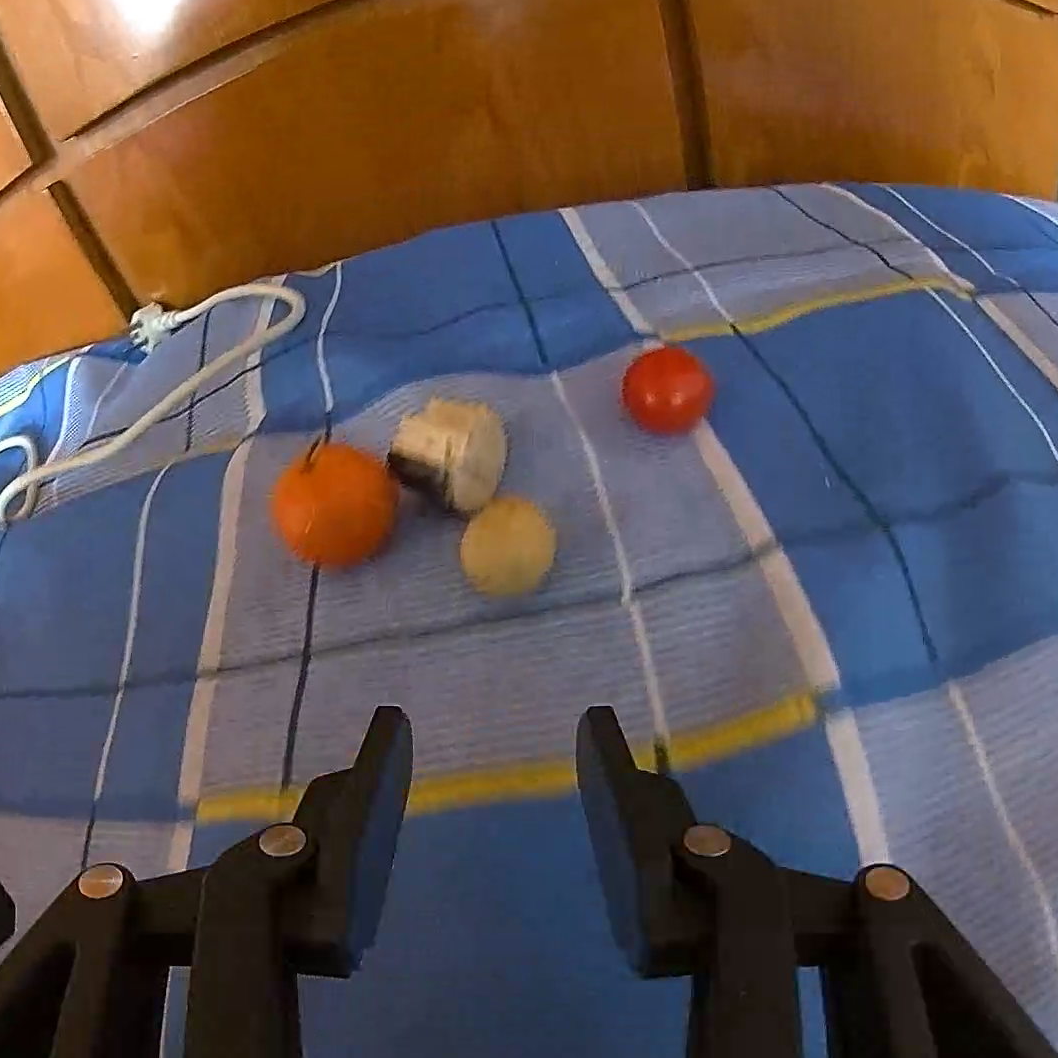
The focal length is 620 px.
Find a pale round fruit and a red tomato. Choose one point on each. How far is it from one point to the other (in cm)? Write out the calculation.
Pale round fruit: at (508, 547), depth ~ 15.6 cm
Red tomato: at (666, 389), depth ~ 17.9 cm
Difference in the image plane ~ 7.0 cm
Depth difference = 17.9 - 15.6 = 2.3 cm
Total distance = sqrt(difference in the image plane**2 + depth difference**2) = sqrt(7.0**2 + 2.3**2) = 7.4 cm
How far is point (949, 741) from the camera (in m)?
0.108
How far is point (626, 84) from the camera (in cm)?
27.3
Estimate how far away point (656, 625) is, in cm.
15.1
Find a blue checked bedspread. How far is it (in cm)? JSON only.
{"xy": [956, 563], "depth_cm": 13.3}
